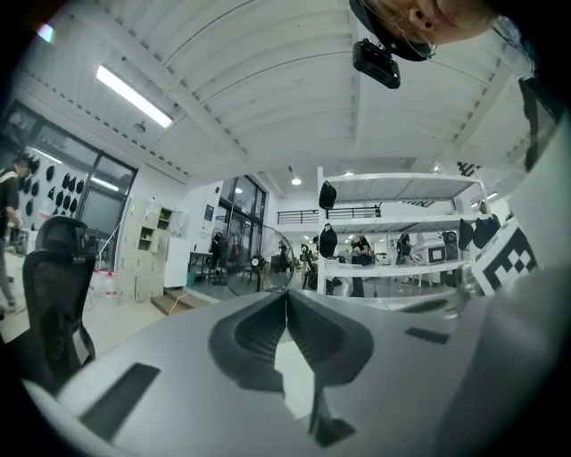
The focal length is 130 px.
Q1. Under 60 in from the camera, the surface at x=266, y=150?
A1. No.

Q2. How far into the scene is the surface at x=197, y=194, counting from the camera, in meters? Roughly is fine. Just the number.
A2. 3.26

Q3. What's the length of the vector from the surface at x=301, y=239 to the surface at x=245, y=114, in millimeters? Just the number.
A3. 5882

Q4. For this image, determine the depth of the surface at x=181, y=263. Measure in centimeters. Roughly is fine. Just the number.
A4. 236

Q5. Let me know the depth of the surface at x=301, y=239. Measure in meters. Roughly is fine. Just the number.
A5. 6.76

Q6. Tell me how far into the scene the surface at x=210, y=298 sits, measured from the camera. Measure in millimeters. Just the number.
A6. 2049

